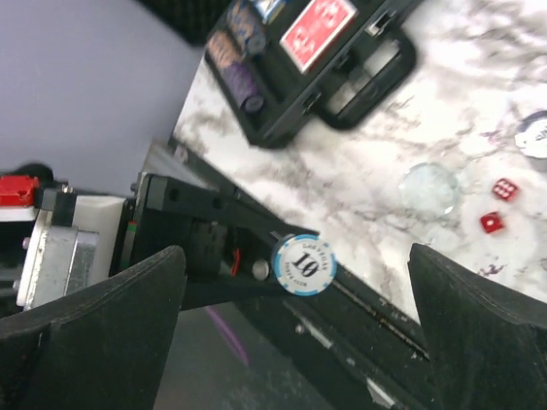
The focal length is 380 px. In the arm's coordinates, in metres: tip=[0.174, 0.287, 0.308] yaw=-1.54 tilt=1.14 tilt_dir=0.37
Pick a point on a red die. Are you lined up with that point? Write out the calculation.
Red die: at (491, 222)
Spot straight below the gripper: (477, 259)
Error right in the picture ≈ 0.019 m
Error up in the picture ≈ 0.035 m
Picture right, in the arm's axes = (cos(yaw), sin(yaw)) = (cos(-1.54), sin(-1.54)) = (0.031, -1.000)
Picture up, in the arm's axes = (-sin(yaw), cos(yaw)) = (1.000, 0.031)
Move = error right × picture right + error up × picture up = 0.019 × (0.031, -1.000) + 0.035 × (1.000, 0.031) = (0.036, -0.018) m
New position = tip + move = (0.174, 0.287) + (0.036, -0.018) = (0.210, 0.269) m
Length of the move = √(0.036² + (-0.018)²) = 0.040 m
Lined up (within 0.02 m)? 0.040 ≥ 0.02, so no
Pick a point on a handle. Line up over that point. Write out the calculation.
Handle: at (402, 62)
Spot straight below the gripper: (477, 259)
Error right in the picture ≈ -0.055 m
Error up in the picture ≈ 0.222 m
Picture right, in the arm's axes = (cos(yaw), sin(yaw)) = (cos(-1.54), sin(-1.54)) = (0.031, -1.000)
Picture up, in the arm's axes = (-sin(yaw), cos(yaw)) = (1.000, 0.031)
Move = error right × picture right + error up × picture up = -0.055 × (0.031, -1.000) + 0.222 × (1.000, 0.031) = (0.220, 0.062) m
New position = tip + move = (0.174, 0.287) + (0.220, 0.062) = (0.394, 0.349) m
Length of the move = √(0.220² + 0.062²) = 0.229 m
Lined up to begin with (within 0.02 m)? 0.229 ≥ 0.02, so no
